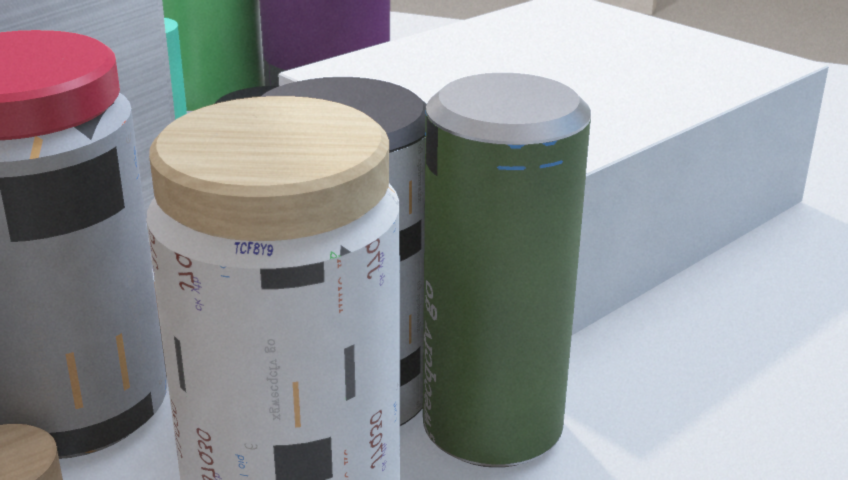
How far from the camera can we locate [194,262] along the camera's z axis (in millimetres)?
264

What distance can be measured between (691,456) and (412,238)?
0.435ft

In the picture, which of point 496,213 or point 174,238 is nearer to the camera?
point 174,238

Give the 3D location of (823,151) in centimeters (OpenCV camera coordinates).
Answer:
(23.6, -5.2, 63.9)

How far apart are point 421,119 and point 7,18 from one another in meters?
0.168

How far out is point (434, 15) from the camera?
382.2 cm

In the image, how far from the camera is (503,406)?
0.372 metres

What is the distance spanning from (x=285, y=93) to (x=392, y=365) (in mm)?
123

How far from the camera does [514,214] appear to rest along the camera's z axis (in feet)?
1.103

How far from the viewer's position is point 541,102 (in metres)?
0.342

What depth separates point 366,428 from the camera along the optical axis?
29.8 cm

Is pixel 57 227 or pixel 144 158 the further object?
pixel 144 158

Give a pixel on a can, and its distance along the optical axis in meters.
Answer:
[501,263], 0.345 meters

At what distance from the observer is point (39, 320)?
1.173ft

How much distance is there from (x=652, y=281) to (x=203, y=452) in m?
0.263

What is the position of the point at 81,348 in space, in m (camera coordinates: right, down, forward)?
(-0.117, 0.037, 0.368)

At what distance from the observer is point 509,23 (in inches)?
23.54

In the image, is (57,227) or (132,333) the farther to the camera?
(132,333)
